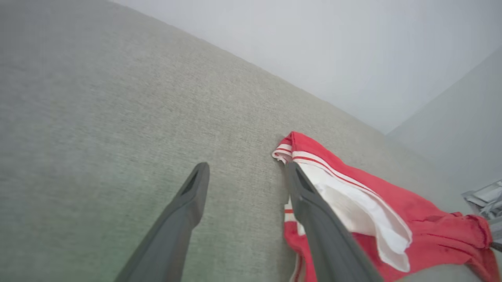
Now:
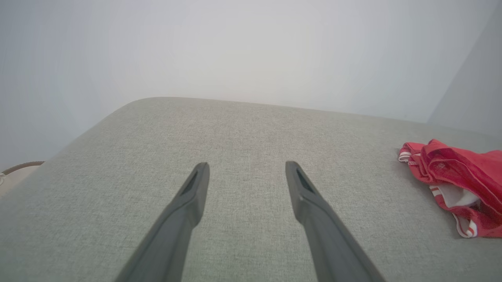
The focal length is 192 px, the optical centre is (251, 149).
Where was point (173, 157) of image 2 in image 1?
[95, 107]
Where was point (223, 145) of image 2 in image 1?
[183, 108]
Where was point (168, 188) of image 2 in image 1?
[70, 165]
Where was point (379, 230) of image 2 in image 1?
hidden
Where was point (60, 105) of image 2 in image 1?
out of view
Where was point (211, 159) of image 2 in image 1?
[159, 127]
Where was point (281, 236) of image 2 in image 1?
[239, 272]
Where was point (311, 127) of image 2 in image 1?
[298, 114]
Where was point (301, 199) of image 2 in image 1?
on the gripper
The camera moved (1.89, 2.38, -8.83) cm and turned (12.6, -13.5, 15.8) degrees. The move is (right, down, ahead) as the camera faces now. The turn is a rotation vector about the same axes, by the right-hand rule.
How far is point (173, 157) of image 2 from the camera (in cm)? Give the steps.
Match in image 1: (95, 107)
Lens distortion: too large to triangulate
Depth by eye ≈ 28.4 cm
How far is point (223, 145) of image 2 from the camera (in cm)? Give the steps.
Match in image 1: (183, 108)
Lens distortion: small
With the camera's turn undone = (183, 108) rotated by (-12.6, 13.5, -15.8) degrees = (229, 164)
Parallax in y = 164 - 145 = 19 px
Pixels from centre = 164 - 149 = 15 px
Depth = (focal length × move down - pixels from centre × move ahead) / parallax = (192 × 2.38 - 15 × (-8.83)) / 19 = (456.96 - (-132.45)) / 19 = 589.41 / 19 = 31.0 cm
